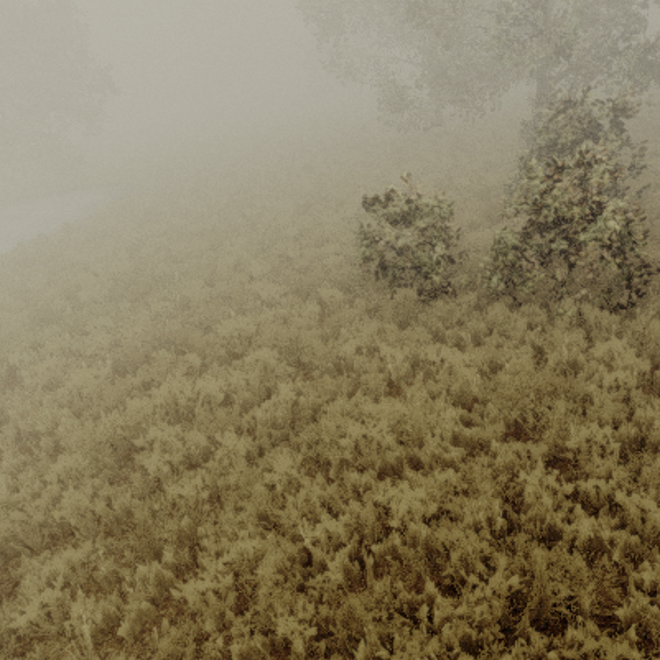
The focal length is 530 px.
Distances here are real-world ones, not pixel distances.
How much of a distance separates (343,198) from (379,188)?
1539 mm

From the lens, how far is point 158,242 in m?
16.5

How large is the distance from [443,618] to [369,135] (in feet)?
89.7

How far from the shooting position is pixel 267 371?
8988mm

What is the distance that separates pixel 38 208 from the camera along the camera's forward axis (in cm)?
2838

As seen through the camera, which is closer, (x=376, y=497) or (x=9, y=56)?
(x=376, y=497)

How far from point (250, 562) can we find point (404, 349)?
376 cm

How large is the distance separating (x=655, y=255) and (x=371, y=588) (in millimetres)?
7382

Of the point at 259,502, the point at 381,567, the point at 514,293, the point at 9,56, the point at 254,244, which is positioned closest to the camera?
the point at 381,567

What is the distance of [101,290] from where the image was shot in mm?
13808

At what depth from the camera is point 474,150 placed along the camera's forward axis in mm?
20086

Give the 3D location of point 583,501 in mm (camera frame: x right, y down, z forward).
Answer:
(2771, 1823, 5852)

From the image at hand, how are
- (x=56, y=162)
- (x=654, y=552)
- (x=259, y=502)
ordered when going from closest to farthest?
1. (x=654, y=552)
2. (x=259, y=502)
3. (x=56, y=162)

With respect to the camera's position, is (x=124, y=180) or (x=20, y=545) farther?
(x=124, y=180)

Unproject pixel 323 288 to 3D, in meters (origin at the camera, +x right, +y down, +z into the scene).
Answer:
(-0.10, -0.87, 10.54)

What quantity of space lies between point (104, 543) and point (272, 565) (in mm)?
2244

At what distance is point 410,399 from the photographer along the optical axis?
747cm

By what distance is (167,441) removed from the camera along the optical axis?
748 cm

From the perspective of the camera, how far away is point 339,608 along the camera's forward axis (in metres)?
4.93

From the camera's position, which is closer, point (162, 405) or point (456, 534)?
point (456, 534)

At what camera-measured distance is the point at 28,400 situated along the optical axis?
374 inches

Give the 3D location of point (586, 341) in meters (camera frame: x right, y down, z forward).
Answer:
(3.87, 0.15, 7.77)
